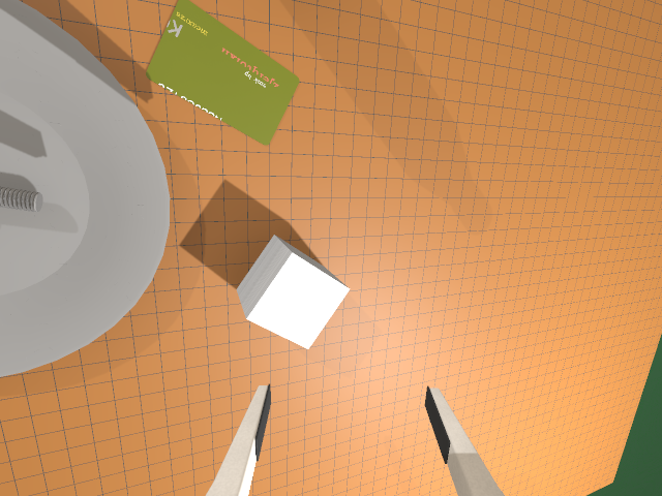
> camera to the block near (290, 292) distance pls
Approx. 23.2 centimetres.
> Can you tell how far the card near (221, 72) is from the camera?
Approx. 22.9 centimetres.
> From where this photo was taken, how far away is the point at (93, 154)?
Approx. 20.9 centimetres.
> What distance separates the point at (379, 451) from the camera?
Approx. 38.0 centimetres.
